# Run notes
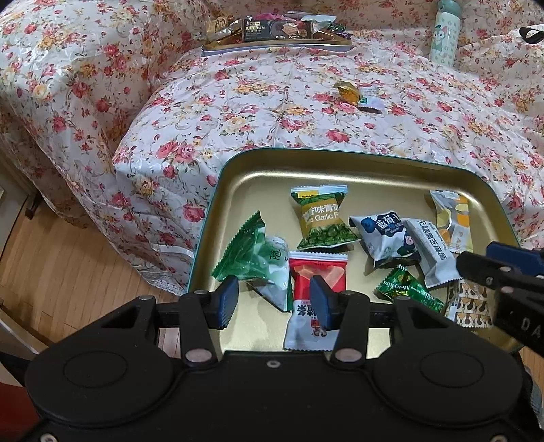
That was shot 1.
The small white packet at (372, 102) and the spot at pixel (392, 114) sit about 34 millimetres from each other.
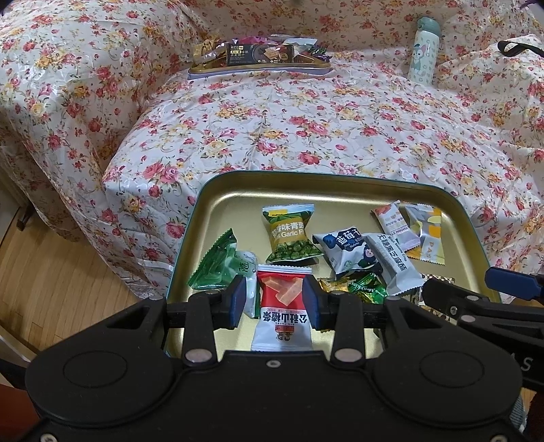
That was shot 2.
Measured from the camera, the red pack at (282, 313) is 198 millimetres away.
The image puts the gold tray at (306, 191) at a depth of 286 millimetres.
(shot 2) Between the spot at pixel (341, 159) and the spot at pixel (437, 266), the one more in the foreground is the spot at pixel (437, 266).
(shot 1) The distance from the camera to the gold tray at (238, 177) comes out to 257 millimetres.
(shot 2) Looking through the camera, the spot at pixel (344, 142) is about 331 millimetres away.
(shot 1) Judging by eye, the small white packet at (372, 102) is 297 millimetres from the camera.
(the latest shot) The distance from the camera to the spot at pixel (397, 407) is 39 millimetres.
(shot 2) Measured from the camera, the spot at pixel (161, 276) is 392 millimetres away.
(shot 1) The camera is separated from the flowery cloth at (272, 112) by 304 millimetres.
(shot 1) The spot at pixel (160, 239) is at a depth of 353 millimetres.
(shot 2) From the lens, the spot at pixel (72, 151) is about 277 millimetres away.
